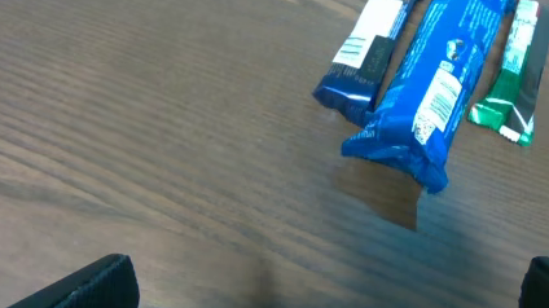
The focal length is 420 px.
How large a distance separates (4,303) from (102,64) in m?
0.14

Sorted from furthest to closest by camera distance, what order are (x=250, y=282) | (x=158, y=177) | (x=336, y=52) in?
(x=336, y=52), (x=158, y=177), (x=250, y=282)

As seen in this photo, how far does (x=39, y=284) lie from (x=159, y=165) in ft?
0.24

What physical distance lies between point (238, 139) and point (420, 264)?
0.12 meters

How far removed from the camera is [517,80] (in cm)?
24.1

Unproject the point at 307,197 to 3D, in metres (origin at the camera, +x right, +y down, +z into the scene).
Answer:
(0.018, 0.023, 0.222)

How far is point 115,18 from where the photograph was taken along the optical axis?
28.4 centimetres

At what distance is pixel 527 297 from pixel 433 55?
162 millimetres

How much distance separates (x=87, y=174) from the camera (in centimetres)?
22.7

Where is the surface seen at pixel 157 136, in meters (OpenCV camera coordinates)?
(-0.063, -0.010, 0.239)

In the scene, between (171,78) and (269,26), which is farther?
(269,26)

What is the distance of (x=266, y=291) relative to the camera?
0.20 metres

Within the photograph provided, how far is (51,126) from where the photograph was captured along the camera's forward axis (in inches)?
9.48

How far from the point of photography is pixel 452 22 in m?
0.24

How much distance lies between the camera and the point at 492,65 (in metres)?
0.28

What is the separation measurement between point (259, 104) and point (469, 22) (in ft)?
0.45

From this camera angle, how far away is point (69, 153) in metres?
0.23

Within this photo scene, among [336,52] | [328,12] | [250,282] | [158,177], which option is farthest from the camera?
[328,12]

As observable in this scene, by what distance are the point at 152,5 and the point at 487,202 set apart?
9.78 inches

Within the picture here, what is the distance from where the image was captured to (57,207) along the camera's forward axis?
217 mm

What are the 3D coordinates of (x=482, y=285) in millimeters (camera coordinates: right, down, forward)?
(102, 65, 199)

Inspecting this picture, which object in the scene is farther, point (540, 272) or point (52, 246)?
point (52, 246)

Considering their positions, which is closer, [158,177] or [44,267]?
[44,267]
